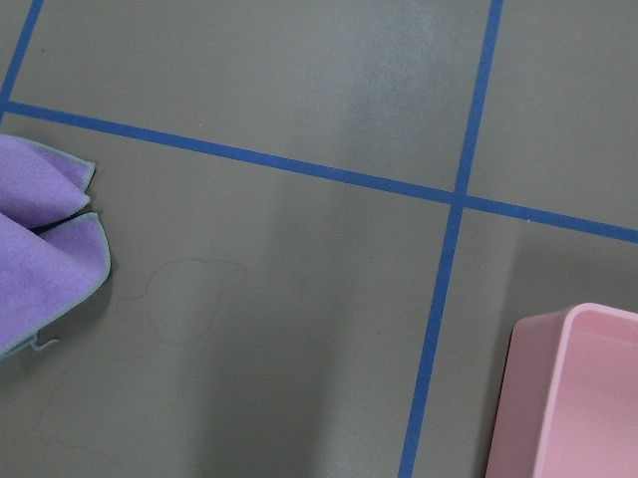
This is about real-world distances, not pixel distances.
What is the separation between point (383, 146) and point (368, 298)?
12.5 centimetres

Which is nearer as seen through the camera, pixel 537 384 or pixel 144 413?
pixel 537 384

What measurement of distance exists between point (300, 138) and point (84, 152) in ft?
0.607

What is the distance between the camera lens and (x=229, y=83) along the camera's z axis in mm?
395

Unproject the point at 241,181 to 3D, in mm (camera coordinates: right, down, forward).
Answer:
(-65, -46, 381)

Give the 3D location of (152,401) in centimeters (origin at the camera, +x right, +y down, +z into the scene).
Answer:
(-13.1, 12.8, 35.9)

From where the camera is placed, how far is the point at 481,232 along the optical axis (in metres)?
0.366

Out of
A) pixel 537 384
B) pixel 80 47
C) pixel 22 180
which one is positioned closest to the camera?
pixel 537 384

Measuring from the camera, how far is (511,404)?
31.2 cm

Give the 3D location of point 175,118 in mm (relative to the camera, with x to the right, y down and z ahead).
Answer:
(-123, -102, 392)

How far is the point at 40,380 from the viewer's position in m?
0.366

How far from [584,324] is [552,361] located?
81mm

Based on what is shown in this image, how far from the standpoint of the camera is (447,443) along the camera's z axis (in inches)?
13.54

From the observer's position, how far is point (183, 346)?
364 mm

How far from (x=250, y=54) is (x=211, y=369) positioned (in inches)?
10.47

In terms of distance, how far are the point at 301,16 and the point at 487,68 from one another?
165 millimetres

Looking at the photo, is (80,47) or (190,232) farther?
(80,47)

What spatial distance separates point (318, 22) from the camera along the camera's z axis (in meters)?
0.399

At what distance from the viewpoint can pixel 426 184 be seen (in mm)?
374

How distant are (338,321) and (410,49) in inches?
9.29

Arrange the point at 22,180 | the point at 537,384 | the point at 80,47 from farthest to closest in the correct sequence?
1. the point at 80,47
2. the point at 22,180
3. the point at 537,384

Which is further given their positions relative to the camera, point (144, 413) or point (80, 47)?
point (80, 47)

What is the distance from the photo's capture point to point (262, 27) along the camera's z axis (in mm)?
401
